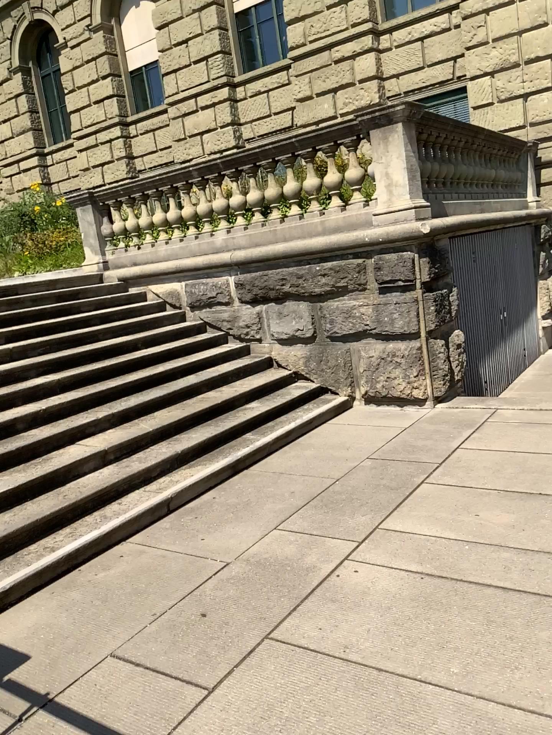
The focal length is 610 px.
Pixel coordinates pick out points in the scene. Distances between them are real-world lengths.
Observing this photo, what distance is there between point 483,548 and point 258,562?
119 cm

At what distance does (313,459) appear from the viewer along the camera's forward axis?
16.3 feet

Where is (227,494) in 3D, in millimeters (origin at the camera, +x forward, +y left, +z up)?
(4488, 348, -986)

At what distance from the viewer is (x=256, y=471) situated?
4.89 m

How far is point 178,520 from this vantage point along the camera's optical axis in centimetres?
404

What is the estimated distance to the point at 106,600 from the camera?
124 inches

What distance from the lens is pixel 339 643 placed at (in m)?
2.55

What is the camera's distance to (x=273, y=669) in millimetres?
2436

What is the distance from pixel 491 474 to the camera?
421 cm

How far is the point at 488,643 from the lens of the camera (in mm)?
2424

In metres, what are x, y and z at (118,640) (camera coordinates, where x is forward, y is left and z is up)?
(2.80, 0.72, -1.28)

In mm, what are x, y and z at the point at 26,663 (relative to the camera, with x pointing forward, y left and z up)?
(2730, 1109, -1356)

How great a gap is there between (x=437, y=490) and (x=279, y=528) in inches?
42.7

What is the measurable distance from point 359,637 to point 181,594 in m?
1.00

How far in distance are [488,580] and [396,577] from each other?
429 millimetres

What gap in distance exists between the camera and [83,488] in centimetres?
428
